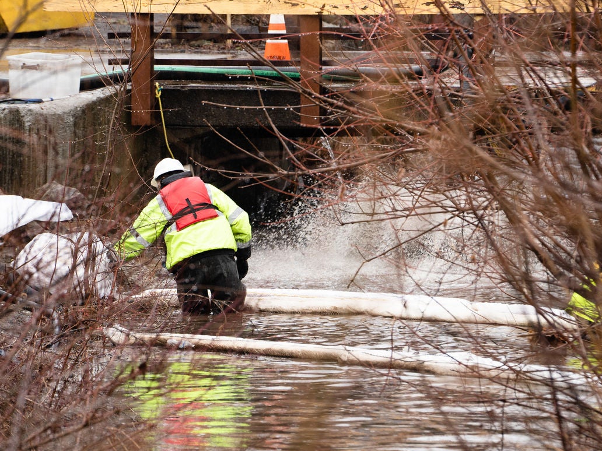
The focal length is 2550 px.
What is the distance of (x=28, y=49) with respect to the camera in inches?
1021

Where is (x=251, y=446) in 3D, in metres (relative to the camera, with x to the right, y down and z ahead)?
(-0.22, 0.97, 11.23)

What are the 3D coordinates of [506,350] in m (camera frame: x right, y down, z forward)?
(1.08, 0.66, 13.47)

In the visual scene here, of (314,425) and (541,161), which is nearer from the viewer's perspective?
(541,161)

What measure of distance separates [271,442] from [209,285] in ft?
17.7

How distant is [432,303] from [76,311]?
577cm

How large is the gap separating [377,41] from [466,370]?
24.5 feet

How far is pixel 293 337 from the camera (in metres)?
16.0

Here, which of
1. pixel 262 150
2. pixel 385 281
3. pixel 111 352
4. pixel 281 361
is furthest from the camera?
pixel 262 150

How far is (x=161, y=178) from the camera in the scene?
57.6 ft

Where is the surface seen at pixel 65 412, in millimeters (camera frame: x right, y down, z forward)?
(-679, 540, 7350)

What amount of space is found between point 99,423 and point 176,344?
5.11 metres

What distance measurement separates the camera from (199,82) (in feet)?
78.0

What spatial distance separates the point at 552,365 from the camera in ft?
29.5

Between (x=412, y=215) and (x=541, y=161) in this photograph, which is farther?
(x=412, y=215)

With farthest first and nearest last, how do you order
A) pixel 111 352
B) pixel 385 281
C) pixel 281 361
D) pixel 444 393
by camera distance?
pixel 385 281 → pixel 281 361 → pixel 111 352 → pixel 444 393

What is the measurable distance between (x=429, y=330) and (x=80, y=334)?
4701 millimetres

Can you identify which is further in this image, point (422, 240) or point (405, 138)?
point (422, 240)

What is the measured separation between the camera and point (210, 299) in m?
14.3

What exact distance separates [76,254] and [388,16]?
169 inches

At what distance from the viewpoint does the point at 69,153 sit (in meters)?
18.4

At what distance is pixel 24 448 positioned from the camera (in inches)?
244

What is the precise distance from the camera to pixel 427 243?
21614 mm
